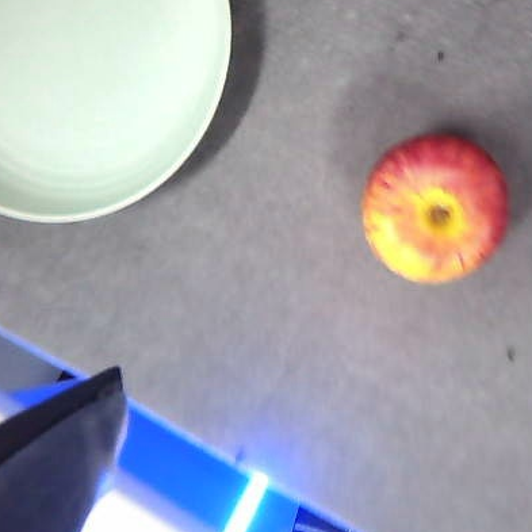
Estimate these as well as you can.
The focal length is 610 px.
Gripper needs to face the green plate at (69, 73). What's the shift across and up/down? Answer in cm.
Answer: Left: 15.5 cm, then up: 4.9 cm.
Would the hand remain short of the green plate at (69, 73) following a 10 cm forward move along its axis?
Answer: Yes.
